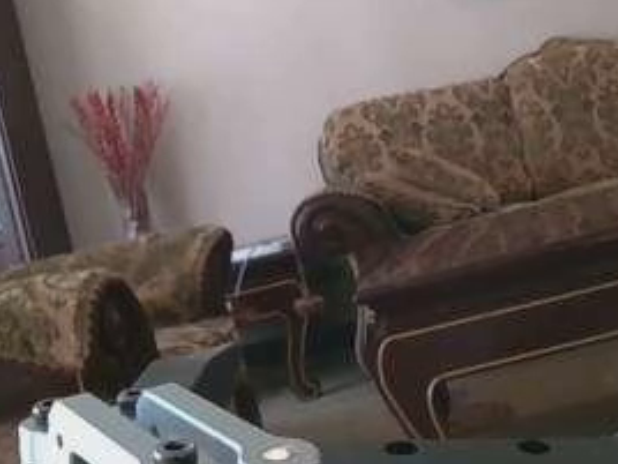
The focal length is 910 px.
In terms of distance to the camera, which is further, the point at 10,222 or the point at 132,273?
the point at 10,222

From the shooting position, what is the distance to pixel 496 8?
143.92 inches

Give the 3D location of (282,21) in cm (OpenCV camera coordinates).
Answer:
(-10.7, -87.2, 373.7)

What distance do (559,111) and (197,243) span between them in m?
1.659

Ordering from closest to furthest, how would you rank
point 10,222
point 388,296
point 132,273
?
point 388,296
point 132,273
point 10,222

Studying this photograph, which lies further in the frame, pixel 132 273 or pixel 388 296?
pixel 132 273

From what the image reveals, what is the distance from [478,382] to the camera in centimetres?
268.2

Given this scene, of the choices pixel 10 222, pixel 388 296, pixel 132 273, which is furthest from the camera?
pixel 10 222

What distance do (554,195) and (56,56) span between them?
82.90 inches

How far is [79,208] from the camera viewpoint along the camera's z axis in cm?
386.7

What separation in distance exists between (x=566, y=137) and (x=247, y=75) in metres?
1.325

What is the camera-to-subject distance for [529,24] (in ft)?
11.974

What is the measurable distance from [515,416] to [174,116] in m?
2.063

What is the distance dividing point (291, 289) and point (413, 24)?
134.8cm

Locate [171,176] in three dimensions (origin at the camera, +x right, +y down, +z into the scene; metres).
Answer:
(-0.559, -0.235, 3.827)

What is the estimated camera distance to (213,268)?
2.376 meters

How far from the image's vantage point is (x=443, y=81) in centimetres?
370.0

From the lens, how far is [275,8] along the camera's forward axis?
373.4 cm

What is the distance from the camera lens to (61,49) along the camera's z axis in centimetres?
382.4

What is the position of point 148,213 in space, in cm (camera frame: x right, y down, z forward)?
(-62.9, -8.0, 370.4)

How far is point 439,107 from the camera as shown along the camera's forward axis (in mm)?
3433

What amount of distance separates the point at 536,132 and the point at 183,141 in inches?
56.86
